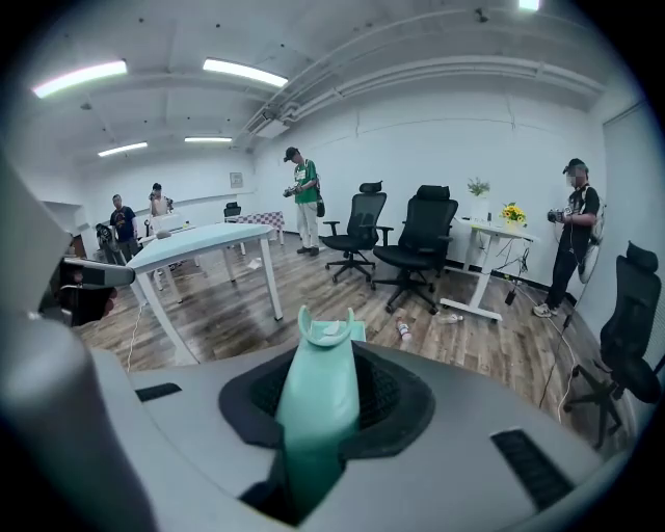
Quick one: depth of the point at [220, 155] in cm? Tell me briefly. -> Looks like 372 centimeters.
Find any walls. Give the pixel, then the depth in cm. -> [341, 156], 263 centimeters
What's the camera depth reading for the point at [419, 194] in cm? Tell me briefly. -> 147 centimeters from the camera.
